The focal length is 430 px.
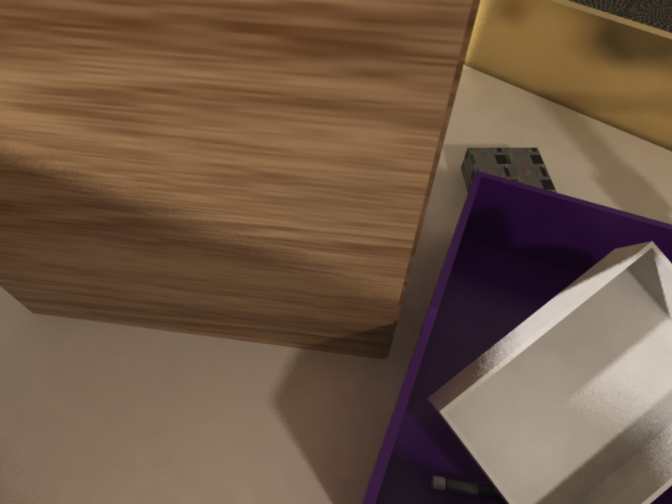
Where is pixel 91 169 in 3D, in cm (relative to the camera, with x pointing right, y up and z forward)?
(-17.5, 5.9, 30.6)

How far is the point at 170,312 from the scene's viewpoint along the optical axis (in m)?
0.483

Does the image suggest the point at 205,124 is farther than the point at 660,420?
No

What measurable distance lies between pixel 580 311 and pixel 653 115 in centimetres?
52.2

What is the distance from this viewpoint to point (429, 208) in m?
0.649

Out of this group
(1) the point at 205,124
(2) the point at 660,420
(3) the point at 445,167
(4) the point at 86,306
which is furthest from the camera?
(3) the point at 445,167

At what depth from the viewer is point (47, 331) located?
52.6 centimetres

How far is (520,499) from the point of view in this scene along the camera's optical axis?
38.1cm

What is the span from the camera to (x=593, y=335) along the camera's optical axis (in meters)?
0.399

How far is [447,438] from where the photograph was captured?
0.451 meters

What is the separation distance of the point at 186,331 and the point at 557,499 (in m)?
0.424

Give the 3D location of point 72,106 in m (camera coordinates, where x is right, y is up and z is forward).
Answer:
(-0.161, 0.089, 0.262)

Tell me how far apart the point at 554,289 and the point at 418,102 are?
0.432m

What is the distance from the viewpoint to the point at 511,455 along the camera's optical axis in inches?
15.20

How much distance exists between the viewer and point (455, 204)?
2.142 ft

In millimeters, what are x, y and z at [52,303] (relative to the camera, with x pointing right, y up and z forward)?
(-336, -61, 508)

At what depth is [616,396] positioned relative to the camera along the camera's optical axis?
0.392m

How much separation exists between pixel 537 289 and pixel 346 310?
289 mm

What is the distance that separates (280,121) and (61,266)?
0.317m

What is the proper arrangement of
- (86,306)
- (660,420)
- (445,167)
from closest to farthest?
1. (660,420)
2. (86,306)
3. (445,167)

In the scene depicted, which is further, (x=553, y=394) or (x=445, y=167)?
(x=445, y=167)

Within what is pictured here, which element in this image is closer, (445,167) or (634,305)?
(634,305)

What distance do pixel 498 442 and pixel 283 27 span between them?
377 mm
